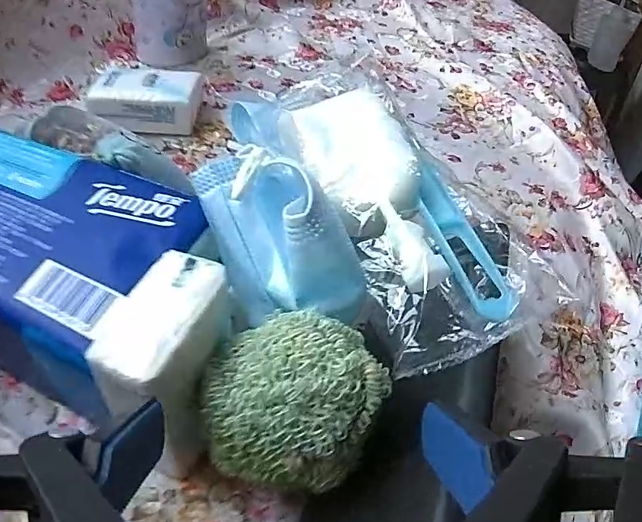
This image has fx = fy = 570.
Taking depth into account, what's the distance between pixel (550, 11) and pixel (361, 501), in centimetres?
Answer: roughly 115.5 centimetres
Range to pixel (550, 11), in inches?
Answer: roughly 40.9 inches
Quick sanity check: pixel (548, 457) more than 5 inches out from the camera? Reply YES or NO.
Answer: NO
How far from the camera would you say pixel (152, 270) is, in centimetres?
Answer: roughly 18.2 centimetres
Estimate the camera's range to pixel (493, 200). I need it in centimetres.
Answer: roughly 35.2 centimetres
